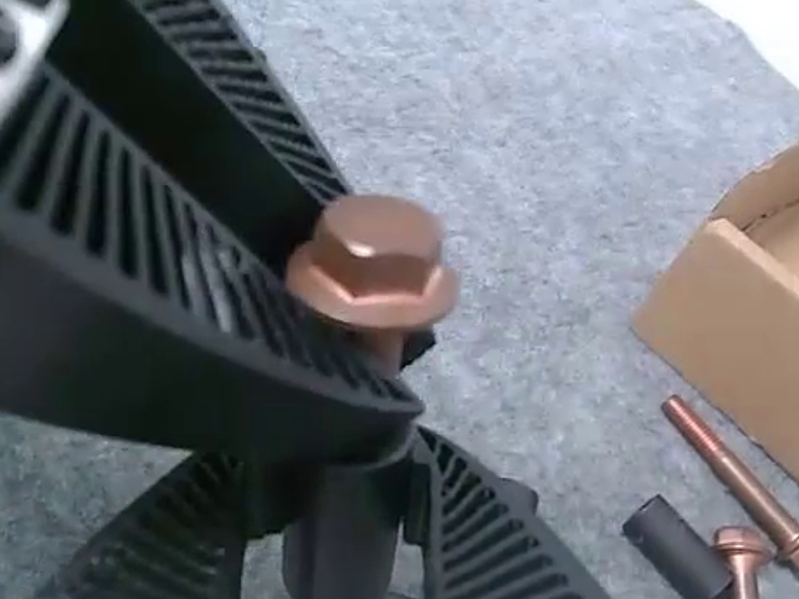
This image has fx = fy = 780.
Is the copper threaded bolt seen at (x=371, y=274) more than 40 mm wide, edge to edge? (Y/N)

N

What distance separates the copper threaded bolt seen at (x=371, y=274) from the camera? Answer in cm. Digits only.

9.4

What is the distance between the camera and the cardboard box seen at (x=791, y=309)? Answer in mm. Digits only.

275

